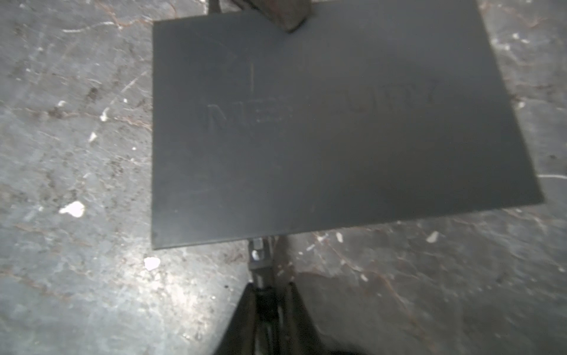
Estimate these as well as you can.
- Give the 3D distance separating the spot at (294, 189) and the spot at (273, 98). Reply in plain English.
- The 3D distance between the spot at (294, 189) and the spot at (273, 98) comes to 43 mm.
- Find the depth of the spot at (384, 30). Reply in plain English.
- As far as I can tell, the spot at (384, 30) is 101 mm from the camera.
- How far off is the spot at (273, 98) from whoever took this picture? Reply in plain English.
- The spot at (273, 98) has a depth from the camera of 96 mm.
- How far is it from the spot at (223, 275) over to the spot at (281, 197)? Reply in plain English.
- Going straight from the spot at (223, 275) to the spot at (281, 197) covers 49 mm.
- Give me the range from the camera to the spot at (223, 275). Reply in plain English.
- The spot at (223, 275) appears at a camera distance of 100 mm.
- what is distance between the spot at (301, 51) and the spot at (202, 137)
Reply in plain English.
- The distance of the spot at (301, 51) from the spot at (202, 137) is about 64 mm.
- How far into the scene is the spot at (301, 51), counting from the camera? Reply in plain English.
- As far as I can tell, the spot at (301, 51) is 100 mm from the camera.
